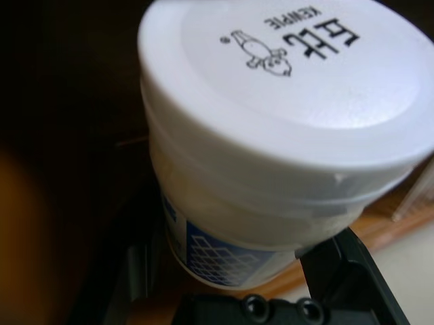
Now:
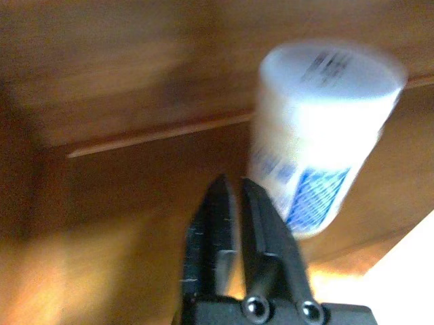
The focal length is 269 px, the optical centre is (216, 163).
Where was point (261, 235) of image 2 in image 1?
on the gripper
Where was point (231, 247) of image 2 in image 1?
on the gripper
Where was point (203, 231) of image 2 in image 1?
on the gripper
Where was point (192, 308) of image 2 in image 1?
on the gripper
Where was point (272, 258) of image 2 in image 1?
on the gripper
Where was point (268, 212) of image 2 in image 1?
on the gripper
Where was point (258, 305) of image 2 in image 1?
on the gripper
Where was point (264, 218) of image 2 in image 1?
on the gripper
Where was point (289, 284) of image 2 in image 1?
on the gripper
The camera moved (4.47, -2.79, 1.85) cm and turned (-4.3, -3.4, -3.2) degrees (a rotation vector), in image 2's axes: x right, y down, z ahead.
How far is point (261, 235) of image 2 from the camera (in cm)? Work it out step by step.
In image 1: it moves with the camera, so can't triangulate
Depth ≈ 7.6 cm
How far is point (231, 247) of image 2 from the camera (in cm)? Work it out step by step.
In image 1: it moves with the camera, so can't triangulate
Depth ≈ 7.0 cm
